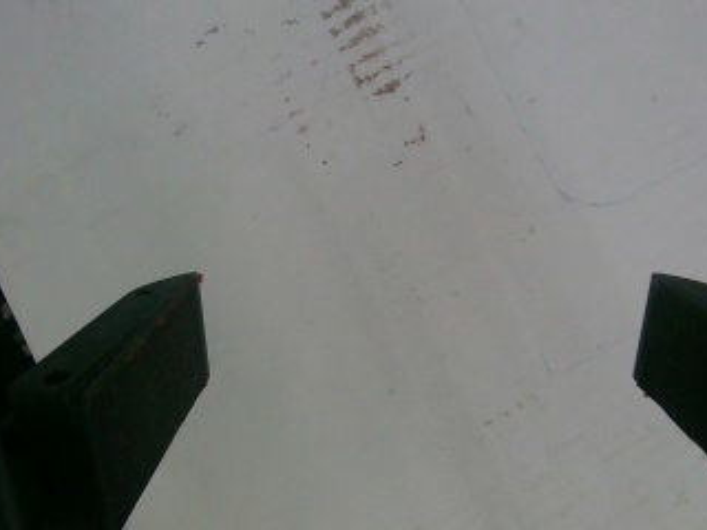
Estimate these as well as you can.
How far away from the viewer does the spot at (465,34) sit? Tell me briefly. The distance between the lens and the spot at (465,34) is 27.8 cm.
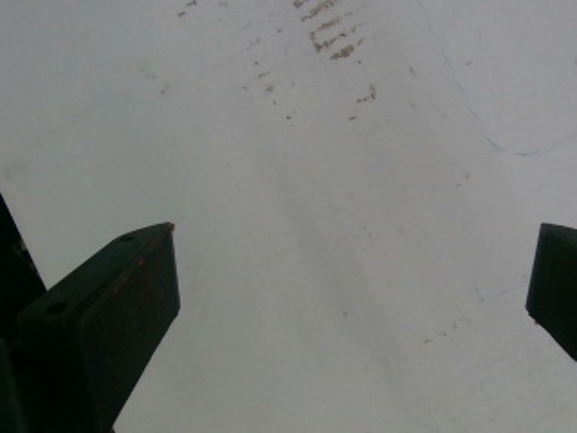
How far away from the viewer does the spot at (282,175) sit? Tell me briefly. The distance between the lens and the spot at (282,175) is 25.8 cm.
